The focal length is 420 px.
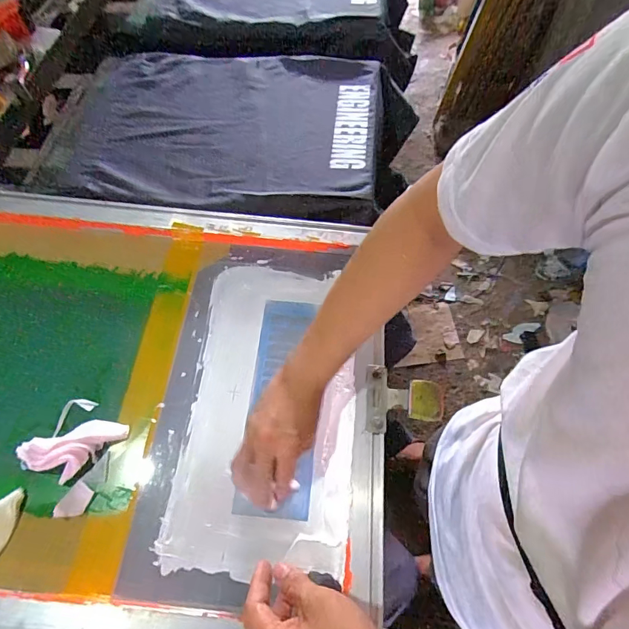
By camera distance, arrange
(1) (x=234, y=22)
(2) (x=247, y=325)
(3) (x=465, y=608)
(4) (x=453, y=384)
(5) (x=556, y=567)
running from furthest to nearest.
1. (4) (x=453, y=384)
2. (1) (x=234, y=22)
3. (2) (x=247, y=325)
4. (3) (x=465, y=608)
5. (5) (x=556, y=567)

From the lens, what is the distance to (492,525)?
0.398m

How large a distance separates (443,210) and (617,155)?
0.530ft

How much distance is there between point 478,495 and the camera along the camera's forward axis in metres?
0.425

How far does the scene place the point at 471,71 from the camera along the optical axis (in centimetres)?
211.9

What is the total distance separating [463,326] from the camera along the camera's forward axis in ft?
5.272

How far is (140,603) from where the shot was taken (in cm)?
42.2

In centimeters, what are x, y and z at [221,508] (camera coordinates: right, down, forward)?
(-10.6, 22.0, 47.7)

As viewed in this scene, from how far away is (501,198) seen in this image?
11.36 inches

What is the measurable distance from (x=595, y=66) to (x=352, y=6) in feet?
3.236

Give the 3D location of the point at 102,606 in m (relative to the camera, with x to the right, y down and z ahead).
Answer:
(-0.206, 0.285, 0.408)

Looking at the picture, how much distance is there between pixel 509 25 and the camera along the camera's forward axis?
1.992m

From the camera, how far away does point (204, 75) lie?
88.3cm

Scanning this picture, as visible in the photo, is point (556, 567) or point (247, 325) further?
point (247, 325)

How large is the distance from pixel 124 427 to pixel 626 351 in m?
0.495

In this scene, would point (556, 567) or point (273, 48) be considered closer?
point (556, 567)

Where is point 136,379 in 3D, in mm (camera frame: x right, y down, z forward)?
(-230, 84, 543)

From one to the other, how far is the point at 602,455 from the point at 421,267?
0.234 metres

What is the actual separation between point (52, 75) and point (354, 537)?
1059 millimetres

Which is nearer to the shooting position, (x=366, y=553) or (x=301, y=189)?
(x=366, y=553)

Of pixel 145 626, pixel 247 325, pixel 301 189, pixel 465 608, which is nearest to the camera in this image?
pixel 145 626

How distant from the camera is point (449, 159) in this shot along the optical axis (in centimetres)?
34.4

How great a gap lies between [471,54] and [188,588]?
2439 millimetres
